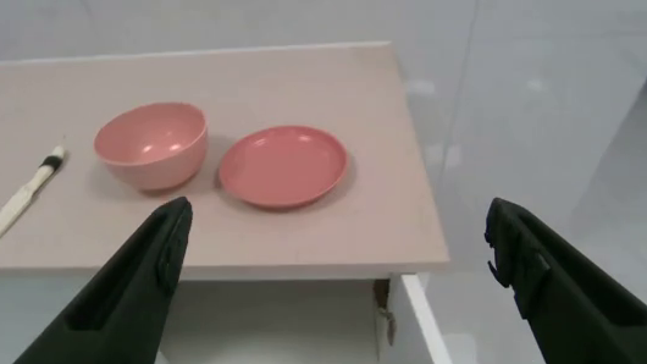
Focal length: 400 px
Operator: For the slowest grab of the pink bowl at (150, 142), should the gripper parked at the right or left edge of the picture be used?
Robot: Right.
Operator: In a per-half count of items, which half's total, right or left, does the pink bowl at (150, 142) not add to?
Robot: Right.
